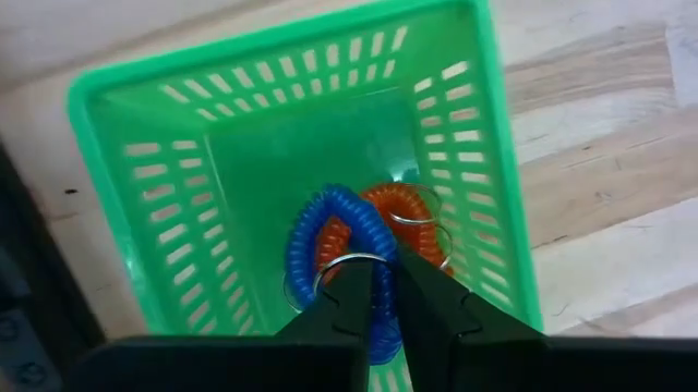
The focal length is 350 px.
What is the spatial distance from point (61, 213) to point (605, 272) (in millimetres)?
252

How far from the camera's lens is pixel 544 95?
0.509 feet

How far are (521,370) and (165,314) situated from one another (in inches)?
3.92

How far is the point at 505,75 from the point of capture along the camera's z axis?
15.2 centimetres

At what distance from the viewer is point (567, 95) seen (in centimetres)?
15.6

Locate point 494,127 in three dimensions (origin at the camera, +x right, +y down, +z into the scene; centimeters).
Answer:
(4.0, -2.0, 10.0)

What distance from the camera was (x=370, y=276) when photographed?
0.08 metres

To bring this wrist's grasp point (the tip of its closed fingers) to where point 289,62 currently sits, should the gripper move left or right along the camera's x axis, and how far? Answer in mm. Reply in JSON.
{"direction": "left", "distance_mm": 28}

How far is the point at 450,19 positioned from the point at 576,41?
0.297 ft

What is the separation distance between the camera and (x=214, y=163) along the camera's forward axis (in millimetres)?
148

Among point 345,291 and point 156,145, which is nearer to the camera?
point 345,291

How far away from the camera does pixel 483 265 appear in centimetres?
12.7

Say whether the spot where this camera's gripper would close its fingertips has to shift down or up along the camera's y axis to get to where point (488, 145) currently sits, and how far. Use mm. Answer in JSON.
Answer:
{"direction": "up", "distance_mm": 35}

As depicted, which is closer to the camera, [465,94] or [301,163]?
[465,94]

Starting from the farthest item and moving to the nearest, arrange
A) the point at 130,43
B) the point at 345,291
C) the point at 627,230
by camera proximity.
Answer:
the point at 627,230 > the point at 130,43 > the point at 345,291

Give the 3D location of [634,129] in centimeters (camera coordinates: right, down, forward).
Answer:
(13.0, -3.2, 16.1)

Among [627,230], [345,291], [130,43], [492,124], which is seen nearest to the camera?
[345,291]

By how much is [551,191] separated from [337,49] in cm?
12.1

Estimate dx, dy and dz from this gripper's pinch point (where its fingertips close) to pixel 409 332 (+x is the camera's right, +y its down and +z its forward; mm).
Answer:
(4, 13, -24)

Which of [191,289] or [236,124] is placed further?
[236,124]

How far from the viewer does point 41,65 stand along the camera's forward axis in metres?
0.14

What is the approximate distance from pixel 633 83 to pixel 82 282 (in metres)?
0.26

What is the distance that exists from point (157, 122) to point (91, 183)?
0.06m

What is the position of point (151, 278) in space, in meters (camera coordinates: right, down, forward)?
(-0.059, 0.023, 0.102)

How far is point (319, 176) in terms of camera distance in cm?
15.2

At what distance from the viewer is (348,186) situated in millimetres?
154

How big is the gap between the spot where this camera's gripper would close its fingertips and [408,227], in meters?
0.02
